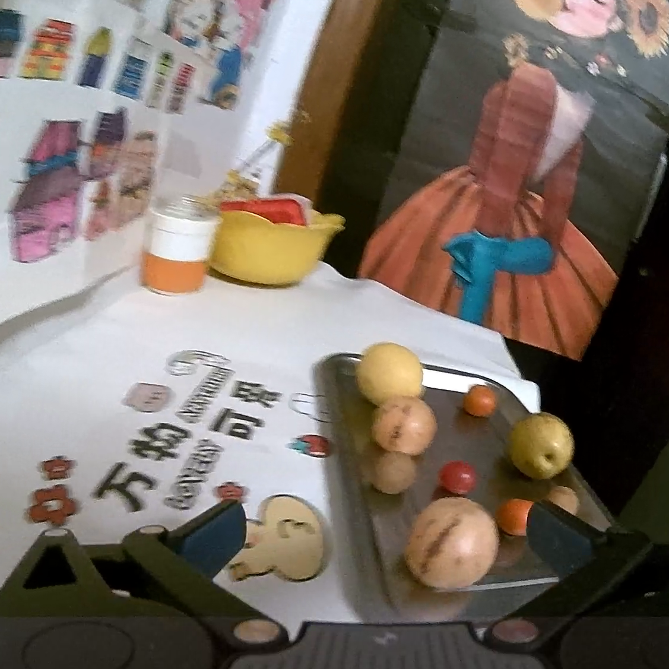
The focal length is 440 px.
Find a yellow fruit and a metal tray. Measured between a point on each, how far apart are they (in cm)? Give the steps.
Yellow fruit: pixel (390, 369), depth: about 35.5 cm
Metal tray: pixel (479, 441), depth: about 37.5 cm
Offset across the image: about 9.9 cm
Depth offset = 37.5 - 35.5 = 2.0 cm
Straight-line distance = sqrt(offset across the image^2 + depth offset^2) = sqrt(9.9^2 + 2.0^2) = 10.1 cm
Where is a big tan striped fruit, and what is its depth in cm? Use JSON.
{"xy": [453, 538], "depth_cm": 21.0}
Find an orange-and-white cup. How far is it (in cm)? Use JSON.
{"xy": [182, 224], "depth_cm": 41.4}
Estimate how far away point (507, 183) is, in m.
0.849
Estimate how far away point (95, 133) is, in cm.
25.3
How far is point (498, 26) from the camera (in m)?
0.668
